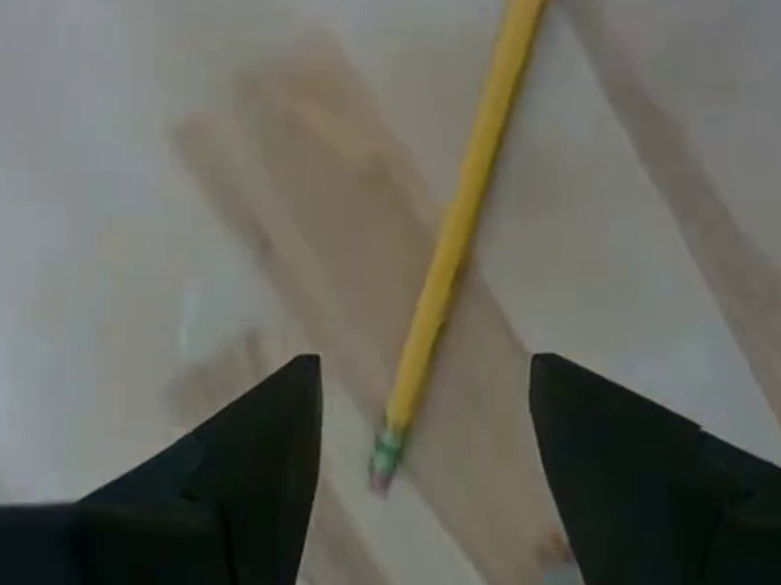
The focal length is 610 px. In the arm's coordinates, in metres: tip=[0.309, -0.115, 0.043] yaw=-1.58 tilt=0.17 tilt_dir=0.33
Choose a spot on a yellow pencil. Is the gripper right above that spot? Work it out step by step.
Yellow pencil: at (465, 213)
Going straight down, the gripper lands at: (424, 325)
Error right in the picture ≈ 0.009 m
Error up in the picture ≈ 0.027 m
Picture right, in the arm's axes = (cos(yaw), sin(yaw)) = (cos(-1.58), sin(-1.58)) = (-0.009, -1.000)
Picture up, in the arm's axes = (-sin(yaw), cos(yaw)) = (1.000, -0.009)
Move = error right × picture right + error up × picture up = 0.009 × (-0.009, -1.000) + 0.027 × (1.000, -0.009) = (0.027, -0.009) m
New position = tip + move = (0.309, -0.115) + (0.027, -0.009) = (0.336, -0.124) m
Distance to move = √(0.027² + (-0.009)²) = 0.028 m
Lined up (within 0.02 m)? 0.028 ≥ 0.02, so no
